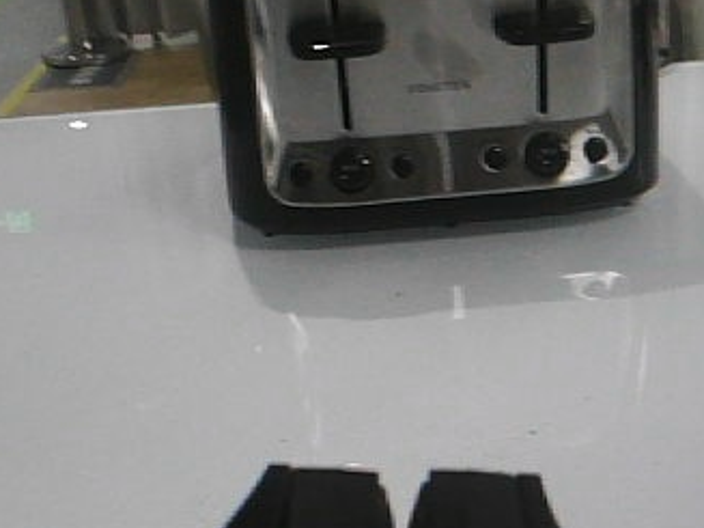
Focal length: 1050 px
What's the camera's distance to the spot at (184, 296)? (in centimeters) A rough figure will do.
60 centimeters

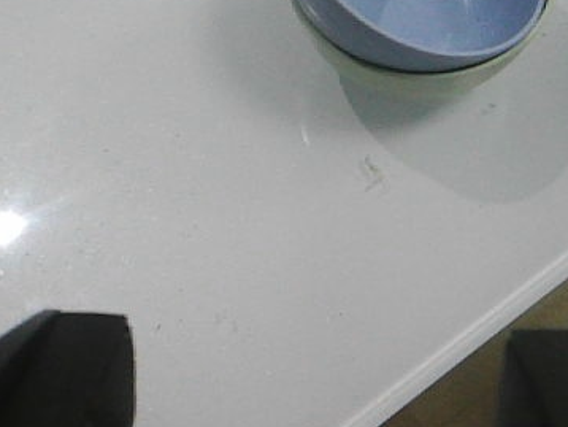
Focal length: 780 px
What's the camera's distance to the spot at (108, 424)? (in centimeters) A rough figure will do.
10 centimeters

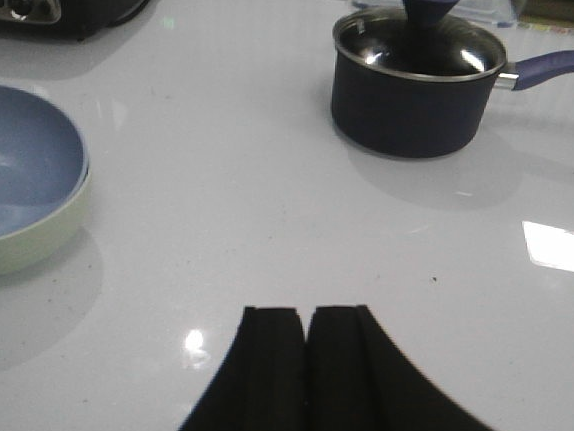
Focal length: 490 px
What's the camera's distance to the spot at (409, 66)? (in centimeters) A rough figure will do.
45 centimeters

